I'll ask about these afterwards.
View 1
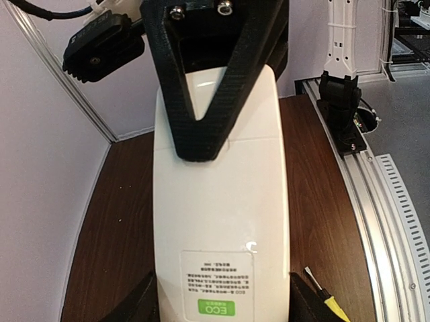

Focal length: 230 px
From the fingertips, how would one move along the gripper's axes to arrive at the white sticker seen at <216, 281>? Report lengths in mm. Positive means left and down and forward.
[3, -16, -10]
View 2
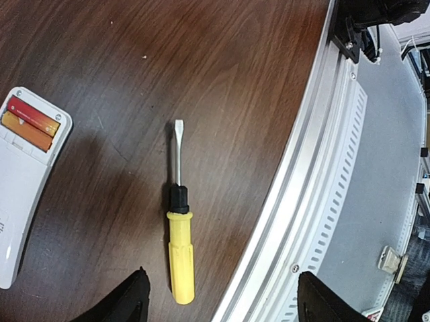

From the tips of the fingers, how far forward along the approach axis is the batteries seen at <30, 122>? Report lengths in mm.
46
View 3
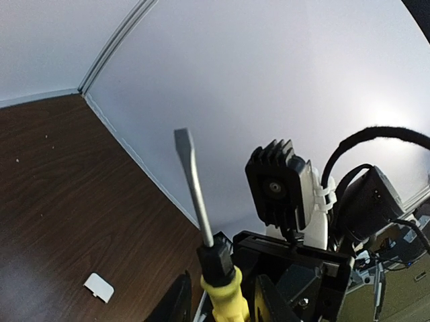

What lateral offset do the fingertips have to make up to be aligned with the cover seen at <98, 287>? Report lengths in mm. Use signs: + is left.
232
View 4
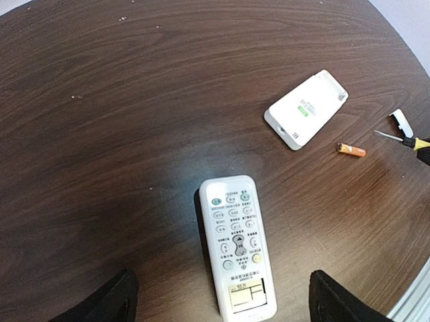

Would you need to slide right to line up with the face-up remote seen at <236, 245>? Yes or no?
yes
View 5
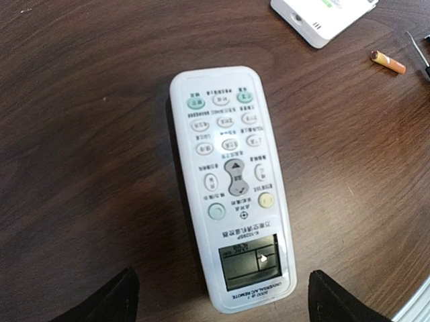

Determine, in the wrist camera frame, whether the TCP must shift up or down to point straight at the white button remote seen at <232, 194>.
up
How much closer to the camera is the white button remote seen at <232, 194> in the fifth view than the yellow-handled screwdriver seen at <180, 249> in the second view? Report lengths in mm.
50
